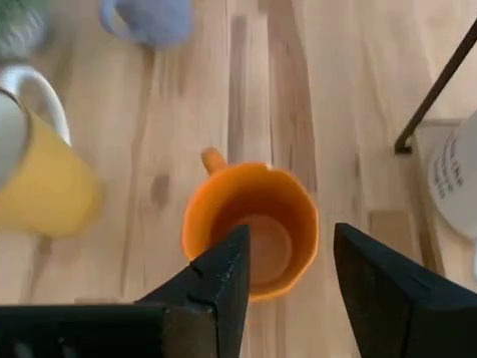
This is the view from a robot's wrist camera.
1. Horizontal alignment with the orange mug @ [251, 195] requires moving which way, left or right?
Left.
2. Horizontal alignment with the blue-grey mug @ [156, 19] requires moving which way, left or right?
Left.
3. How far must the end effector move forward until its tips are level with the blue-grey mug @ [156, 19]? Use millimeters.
277 millimeters.
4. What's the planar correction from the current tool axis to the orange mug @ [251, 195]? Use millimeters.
Left: 22 millimeters; down: 44 millimeters.
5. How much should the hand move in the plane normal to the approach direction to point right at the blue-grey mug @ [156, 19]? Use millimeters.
Left: 124 millimeters; up: 95 millimeters.
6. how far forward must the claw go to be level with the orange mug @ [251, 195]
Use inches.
6 inches.
